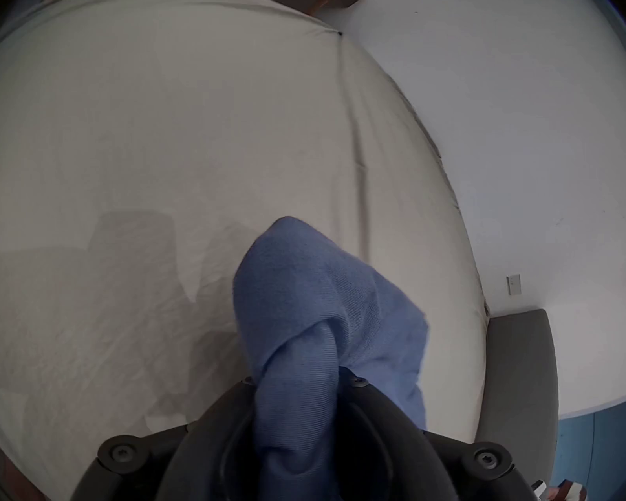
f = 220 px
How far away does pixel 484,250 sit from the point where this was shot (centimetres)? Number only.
115.8

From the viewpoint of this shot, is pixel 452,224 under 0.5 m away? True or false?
false

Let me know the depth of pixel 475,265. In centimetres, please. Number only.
116.5

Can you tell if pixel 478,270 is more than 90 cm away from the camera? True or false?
true

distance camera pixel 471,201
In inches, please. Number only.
42.1

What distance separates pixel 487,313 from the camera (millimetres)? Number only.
1304

